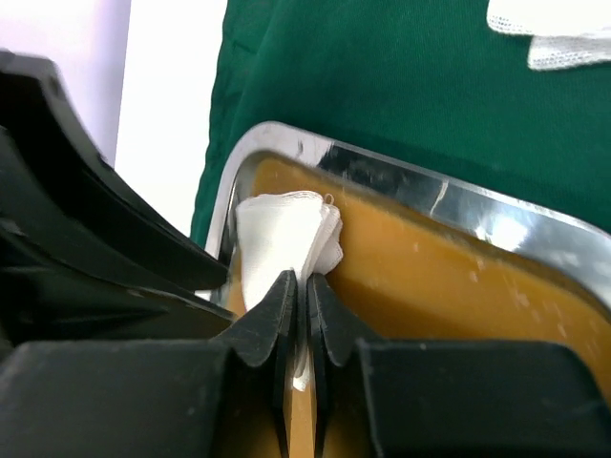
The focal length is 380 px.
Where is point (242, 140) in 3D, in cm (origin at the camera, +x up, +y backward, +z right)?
(4.2, -18.3, -2.9)

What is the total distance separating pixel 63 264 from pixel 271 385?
80 mm

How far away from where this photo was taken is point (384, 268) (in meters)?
0.131

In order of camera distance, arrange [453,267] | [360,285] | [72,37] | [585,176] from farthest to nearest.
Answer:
[72,37] > [360,285] > [453,267] > [585,176]

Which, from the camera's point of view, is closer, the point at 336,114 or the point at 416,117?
the point at 416,117

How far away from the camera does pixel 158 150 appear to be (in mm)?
304

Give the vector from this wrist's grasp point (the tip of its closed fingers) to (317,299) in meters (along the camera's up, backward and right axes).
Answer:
(-0.002, 0.040, 0.007)

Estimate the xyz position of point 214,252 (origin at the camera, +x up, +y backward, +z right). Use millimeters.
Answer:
(-13, -202, -48)

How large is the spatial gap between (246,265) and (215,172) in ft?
0.247

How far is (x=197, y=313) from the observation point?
15.6cm

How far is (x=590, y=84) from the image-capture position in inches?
3.52

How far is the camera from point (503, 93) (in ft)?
0.341

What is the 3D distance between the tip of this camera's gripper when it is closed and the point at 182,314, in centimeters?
4.9

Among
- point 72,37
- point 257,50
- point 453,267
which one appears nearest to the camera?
point 453,267

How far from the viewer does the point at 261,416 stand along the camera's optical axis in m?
0.056

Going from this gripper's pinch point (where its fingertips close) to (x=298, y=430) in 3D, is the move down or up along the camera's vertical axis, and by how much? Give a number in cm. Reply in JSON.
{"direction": "down", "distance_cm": 7.3}

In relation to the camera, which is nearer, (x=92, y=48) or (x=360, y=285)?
(x=360, y=285)

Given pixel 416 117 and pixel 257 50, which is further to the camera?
pixel 257 50

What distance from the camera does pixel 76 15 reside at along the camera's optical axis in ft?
1.173

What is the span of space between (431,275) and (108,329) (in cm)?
11.9

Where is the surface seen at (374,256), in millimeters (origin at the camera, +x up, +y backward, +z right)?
(-10, -134, 25)

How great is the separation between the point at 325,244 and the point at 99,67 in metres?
0.371

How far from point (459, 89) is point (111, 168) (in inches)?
5.24

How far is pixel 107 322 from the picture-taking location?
0.140 m

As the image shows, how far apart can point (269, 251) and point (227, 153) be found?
0.076 m

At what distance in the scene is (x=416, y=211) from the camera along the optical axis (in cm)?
11.2

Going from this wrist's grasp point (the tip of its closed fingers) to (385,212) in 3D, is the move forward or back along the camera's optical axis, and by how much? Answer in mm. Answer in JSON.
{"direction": "back", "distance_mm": 19}
